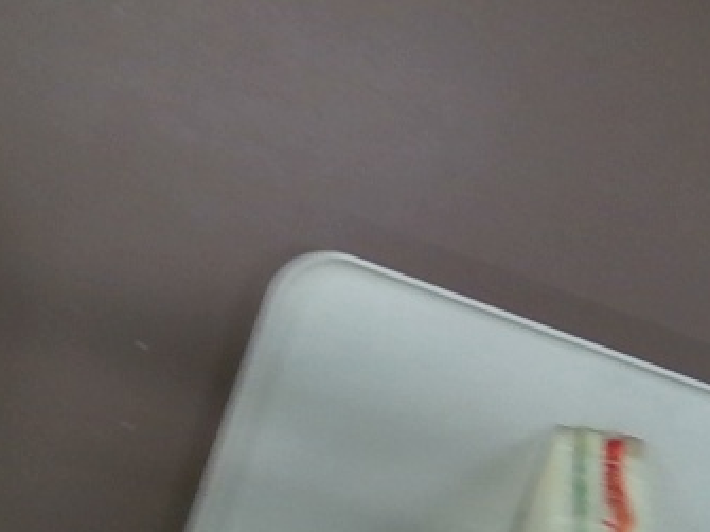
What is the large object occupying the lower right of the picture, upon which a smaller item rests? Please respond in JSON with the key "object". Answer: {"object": "white tray"}
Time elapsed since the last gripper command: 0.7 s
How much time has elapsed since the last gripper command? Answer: 0.7 seconds
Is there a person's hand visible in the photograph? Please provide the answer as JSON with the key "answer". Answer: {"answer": "no"}
Let me know the depth of the surface at 321,494. Use centimeters. Answer: 44.8
How far off is the cream tray located at 350,465 from whoever took this picture, in centimeters? Answer: 44.7
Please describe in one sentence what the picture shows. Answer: The picture shows the rounded corner of a pale tray on a brownish-grey surface, with a small, blurred, whitish item bearing green and red stripes on it, partly cut off by the bottom edge.
